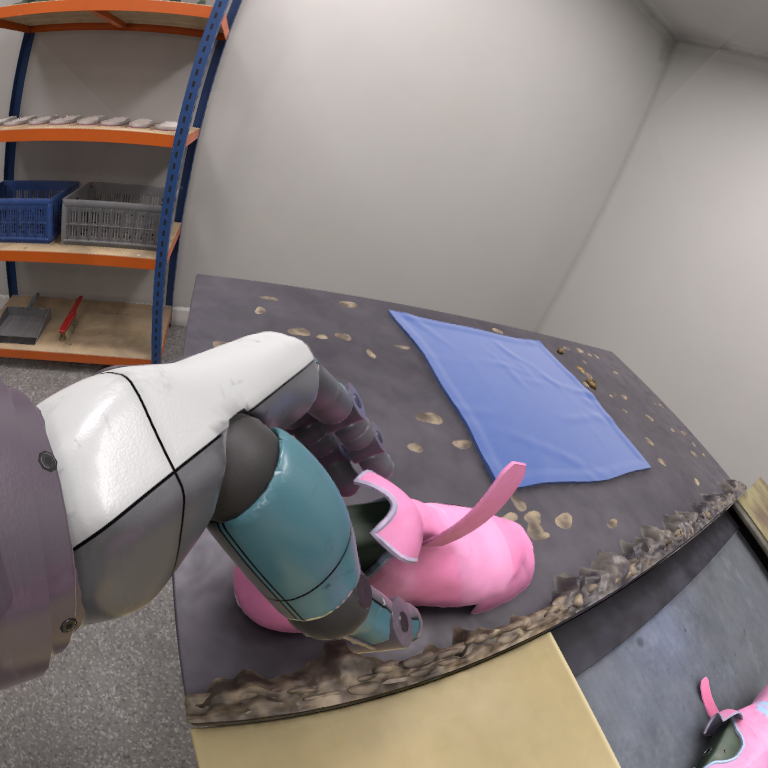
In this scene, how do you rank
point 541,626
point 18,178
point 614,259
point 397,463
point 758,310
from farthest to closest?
point 614,259
point 758,310
point 18,178
point 397,463
point 541,626

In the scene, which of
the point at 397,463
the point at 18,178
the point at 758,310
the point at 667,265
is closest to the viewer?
the point at 397,463

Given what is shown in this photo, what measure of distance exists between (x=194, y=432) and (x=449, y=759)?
8.54 inches

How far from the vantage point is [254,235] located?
1630 mm

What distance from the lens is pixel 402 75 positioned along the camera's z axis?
52.56 inches

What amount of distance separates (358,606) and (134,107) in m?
1.799

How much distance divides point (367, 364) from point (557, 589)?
30.1 cm

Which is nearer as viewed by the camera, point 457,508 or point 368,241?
point 457,508

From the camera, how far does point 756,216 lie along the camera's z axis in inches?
47.47

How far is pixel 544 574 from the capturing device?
28.0cm

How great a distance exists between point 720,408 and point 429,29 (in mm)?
2221

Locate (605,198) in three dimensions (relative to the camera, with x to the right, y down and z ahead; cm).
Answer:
(142.3, -119.2, 206.1)

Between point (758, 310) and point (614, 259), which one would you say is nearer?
point (758, 310)

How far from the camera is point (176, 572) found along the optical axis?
0.189 m

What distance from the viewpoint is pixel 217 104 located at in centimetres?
119.6

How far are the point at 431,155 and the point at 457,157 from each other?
0.459 feet

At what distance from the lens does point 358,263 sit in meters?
1.898

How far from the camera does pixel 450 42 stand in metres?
1.267

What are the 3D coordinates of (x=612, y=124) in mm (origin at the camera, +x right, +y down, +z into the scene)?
(1363, -1548, 1714)

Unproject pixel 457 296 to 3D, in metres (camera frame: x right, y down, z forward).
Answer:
(0.428, -0.509, 2.229)

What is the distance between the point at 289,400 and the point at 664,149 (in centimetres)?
268.1

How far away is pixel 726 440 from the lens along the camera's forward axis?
1.400 meters

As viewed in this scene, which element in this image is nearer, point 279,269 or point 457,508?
point 457,508
